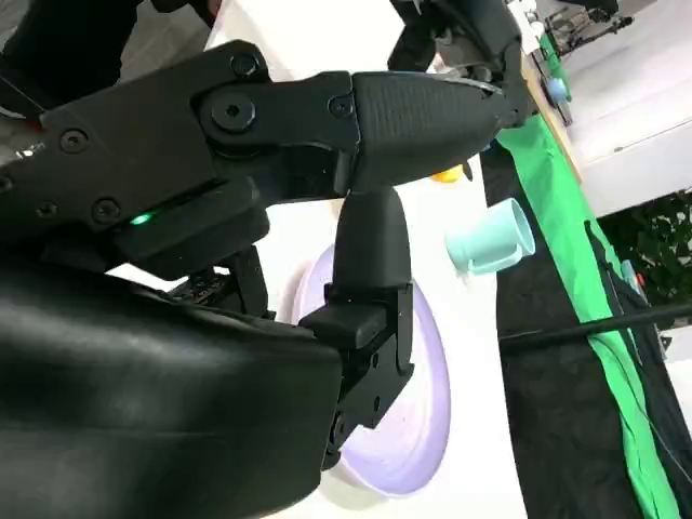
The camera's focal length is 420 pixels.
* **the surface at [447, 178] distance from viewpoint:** 562mm
